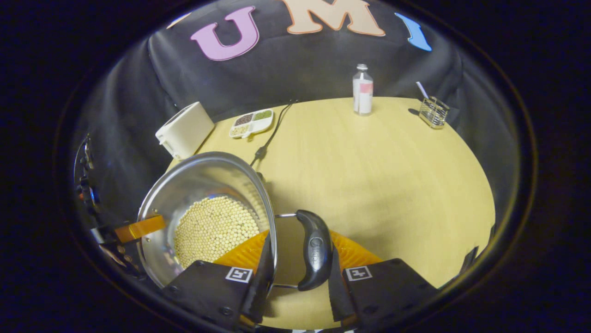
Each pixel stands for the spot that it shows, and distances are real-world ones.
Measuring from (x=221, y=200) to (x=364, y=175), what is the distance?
10.89 inches

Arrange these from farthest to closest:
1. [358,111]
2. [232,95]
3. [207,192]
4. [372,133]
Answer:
[232,95], [358,111], [372,133], [207,192]

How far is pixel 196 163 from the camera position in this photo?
0.613ft

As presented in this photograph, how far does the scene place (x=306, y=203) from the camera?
27.6 centimetres

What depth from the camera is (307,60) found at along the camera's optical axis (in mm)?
401

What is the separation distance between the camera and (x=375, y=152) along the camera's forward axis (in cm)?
32.5

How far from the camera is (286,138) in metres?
0.415

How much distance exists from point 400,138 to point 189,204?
1.751ft

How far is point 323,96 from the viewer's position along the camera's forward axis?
545 mm

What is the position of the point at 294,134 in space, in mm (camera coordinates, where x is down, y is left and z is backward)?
(-121, 3, -423)

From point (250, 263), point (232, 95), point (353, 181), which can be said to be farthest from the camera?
point (232, 95)

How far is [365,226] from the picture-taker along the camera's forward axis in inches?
8.60

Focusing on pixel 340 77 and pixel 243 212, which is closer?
pixel 243 212

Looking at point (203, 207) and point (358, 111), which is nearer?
point (203, 207)

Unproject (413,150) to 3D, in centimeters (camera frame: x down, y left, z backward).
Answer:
(-6.4, -31.3, -30.5)

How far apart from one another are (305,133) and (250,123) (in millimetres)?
205

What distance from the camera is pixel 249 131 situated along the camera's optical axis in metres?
0.445

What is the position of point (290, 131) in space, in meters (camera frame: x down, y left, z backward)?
(-0.136, 0.016, -0.436)

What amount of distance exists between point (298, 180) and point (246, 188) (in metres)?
0.154

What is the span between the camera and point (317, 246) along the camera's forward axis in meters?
0.091

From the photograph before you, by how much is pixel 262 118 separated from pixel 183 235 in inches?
18.14

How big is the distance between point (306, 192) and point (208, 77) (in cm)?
63.5

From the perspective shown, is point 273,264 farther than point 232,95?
No
